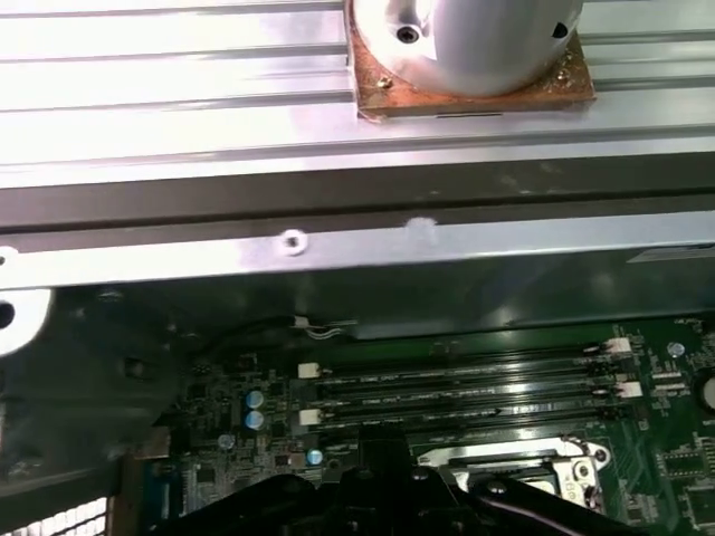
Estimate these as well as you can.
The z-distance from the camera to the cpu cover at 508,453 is 20.6 centimeters.
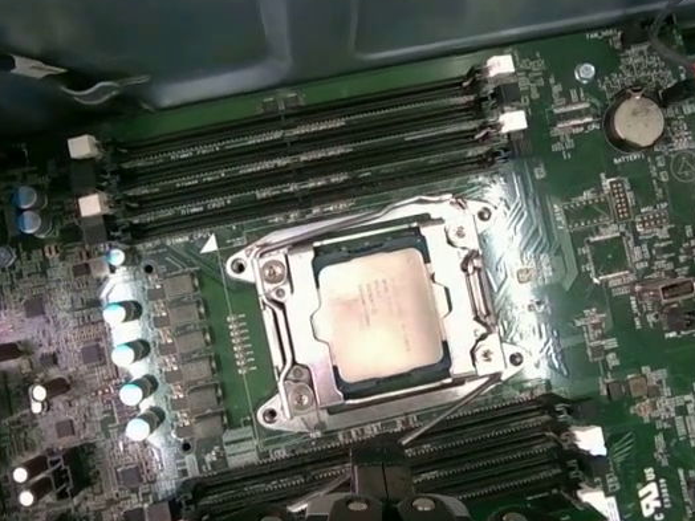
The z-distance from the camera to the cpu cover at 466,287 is 19.2 centimeters.
